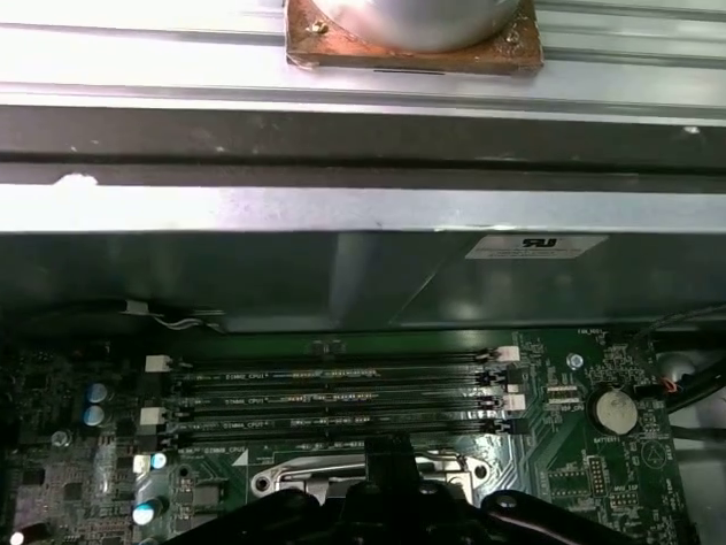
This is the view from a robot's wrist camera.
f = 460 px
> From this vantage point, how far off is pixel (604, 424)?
The camera sees pixel (604, 424) at a depth of 20.5 cm.
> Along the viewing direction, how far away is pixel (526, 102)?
The depth at pixel (526, 102) is 28.2 cm.
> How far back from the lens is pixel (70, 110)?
The depth at pixel (70, 110) is 6.3 cm.
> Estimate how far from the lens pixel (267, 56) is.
The estimated depth of pixel (267, 56) from the camera is 27.0 cm.
